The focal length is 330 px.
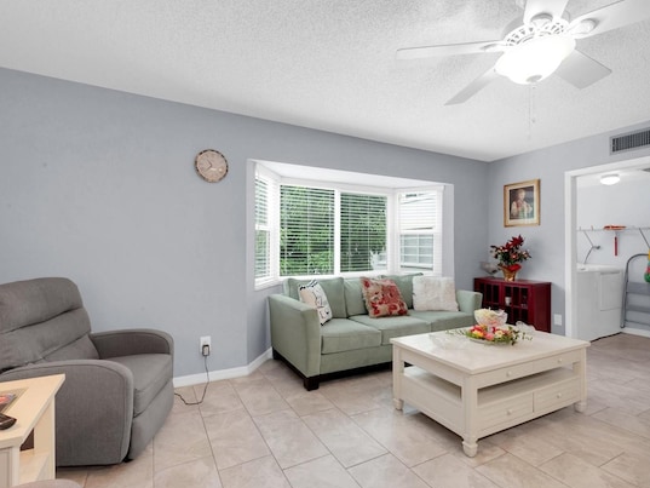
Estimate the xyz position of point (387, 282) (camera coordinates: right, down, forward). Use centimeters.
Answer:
(72, 45, 385)

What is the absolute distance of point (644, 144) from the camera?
11.1 feet

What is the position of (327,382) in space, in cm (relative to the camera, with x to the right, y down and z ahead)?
(2, 126, 303)

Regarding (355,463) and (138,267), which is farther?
(138,267)

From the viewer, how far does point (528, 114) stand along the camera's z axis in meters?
3.20

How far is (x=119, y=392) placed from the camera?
1703 mm

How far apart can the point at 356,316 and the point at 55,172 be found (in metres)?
2.97

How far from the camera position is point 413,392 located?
2351 mm

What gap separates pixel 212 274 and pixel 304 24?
2.09 meters

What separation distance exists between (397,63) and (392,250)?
2.98 m

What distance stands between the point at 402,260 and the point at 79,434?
4.10m

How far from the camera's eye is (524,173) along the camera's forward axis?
14.7 ft

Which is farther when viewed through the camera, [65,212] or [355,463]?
[65,212]

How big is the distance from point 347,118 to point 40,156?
8.27 feet

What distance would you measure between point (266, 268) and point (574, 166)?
3769 mm

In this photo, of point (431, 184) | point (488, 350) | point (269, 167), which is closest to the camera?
point (488, 350)

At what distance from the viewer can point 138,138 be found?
273 centimetres

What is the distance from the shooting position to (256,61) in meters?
2.25

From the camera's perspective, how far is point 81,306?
2.33 m

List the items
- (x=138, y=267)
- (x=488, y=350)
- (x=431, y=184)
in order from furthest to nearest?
(x=431, y=184) → (x=138, y=267) → (x=488, y=350)

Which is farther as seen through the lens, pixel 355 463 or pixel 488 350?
pixel 488 350

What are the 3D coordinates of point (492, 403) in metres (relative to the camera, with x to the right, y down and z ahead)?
(1.01, 0.97, 2.03)

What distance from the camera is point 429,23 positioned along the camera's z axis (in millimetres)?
1861
